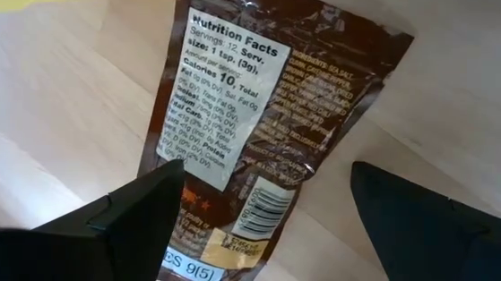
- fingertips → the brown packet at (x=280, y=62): 1.6 inches.
